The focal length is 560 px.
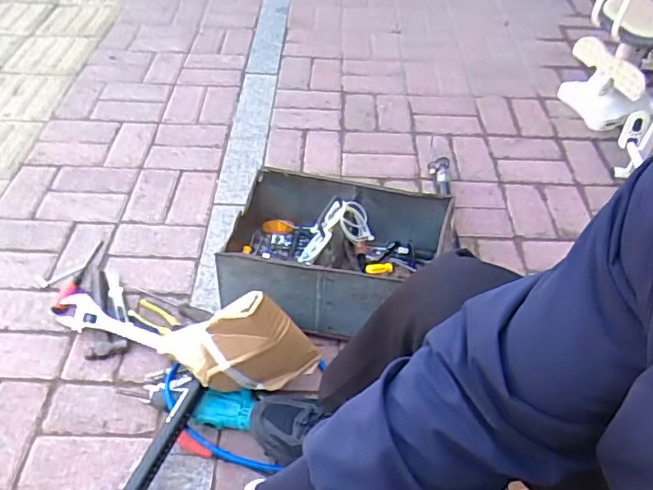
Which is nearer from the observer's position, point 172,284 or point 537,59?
point 172,284

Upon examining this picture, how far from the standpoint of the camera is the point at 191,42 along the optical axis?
1.85 meters

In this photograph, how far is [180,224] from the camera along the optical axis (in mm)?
1269

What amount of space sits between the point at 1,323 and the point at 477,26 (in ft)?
4.72

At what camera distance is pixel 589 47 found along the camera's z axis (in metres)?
1.47

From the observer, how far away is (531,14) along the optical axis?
1649 mm

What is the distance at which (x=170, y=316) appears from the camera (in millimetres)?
1069

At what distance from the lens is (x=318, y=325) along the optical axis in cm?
101.4

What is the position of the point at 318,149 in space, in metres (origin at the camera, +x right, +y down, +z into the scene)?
(-0.021, -0.244, 1.426)

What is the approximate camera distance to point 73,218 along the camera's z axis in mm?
1257

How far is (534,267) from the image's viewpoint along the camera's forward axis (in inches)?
46.64

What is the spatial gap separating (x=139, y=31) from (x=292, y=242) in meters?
1.11

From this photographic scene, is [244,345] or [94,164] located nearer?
[244,345]

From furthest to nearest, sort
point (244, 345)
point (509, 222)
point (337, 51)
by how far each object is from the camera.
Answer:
point (337, 51) > point (509, 222) > point (244, 345)

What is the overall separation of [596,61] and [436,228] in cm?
77.5

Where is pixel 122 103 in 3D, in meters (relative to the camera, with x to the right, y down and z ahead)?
(-0.574, -0.399, 1.579)

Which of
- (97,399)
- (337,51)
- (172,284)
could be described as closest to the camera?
(97,399)

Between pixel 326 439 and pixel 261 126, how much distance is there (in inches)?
45.59

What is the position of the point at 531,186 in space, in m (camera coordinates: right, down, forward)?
(0.488, -0.140, 1.326)

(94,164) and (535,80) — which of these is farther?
(535,80)

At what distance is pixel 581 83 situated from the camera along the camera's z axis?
1.51m

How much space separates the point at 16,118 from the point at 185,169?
515mm

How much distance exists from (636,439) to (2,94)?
5.623ft
